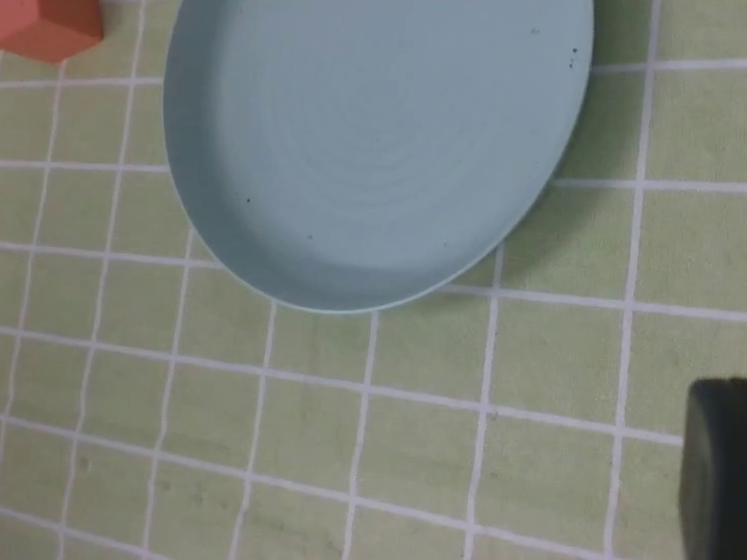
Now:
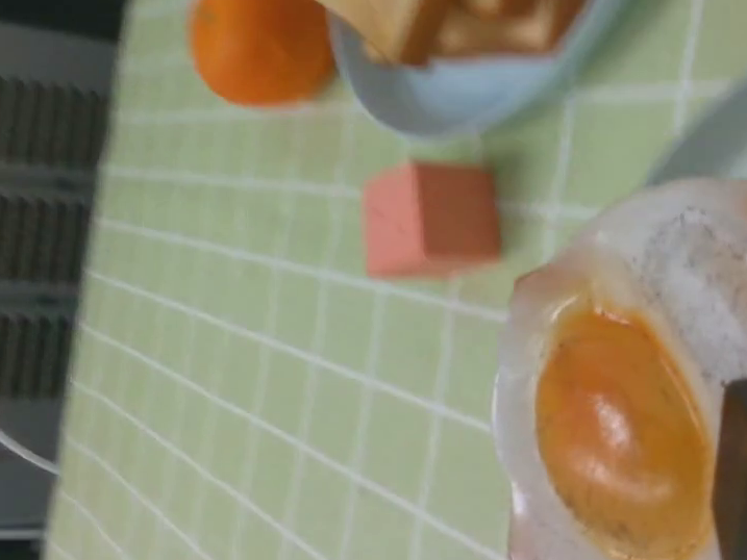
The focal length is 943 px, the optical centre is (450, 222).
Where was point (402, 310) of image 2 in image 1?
[15, 96]
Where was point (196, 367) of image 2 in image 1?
out of view
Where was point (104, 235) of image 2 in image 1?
out of view
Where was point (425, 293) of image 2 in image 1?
[37, 77]
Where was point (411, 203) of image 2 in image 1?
out of view
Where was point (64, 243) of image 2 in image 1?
out of view
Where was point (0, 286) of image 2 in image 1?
out of view
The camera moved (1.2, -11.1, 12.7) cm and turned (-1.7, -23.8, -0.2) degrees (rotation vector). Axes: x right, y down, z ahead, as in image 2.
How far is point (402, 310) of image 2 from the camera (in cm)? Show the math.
Same point in image 1: (15, 96)
Lens distortion: small
Without the rotation = (15, 96) rotated by (1.7, 23.8, 0.2) degrees = (434, 79)
Parallax in y = 79 - 310 = -231 px
Pixels from centre = 79 - 222 = -143 px
Depth = (focal length × move down - pixels from centre × move ahead) / parallax = (943 × (-11.1) - (-143) × 12.7) / (-231) = (-10467.3 - (-1816.1)) / (-231) = -8651.2 / (-231) = 37.5 cm
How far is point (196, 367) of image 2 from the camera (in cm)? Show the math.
Same point in image 1: out of view, so can't triangulate
Depth by eye ≈ 53.2 cm
